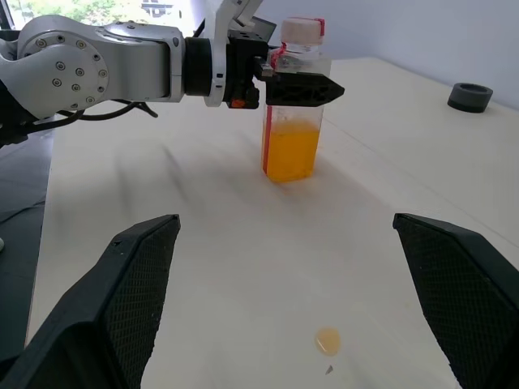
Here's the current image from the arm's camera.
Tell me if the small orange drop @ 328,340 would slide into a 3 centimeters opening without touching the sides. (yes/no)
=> yes
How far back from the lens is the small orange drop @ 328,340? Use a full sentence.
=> Measured from the camera, the small orange drop @ 328,340 is 20.1 centimeters away.
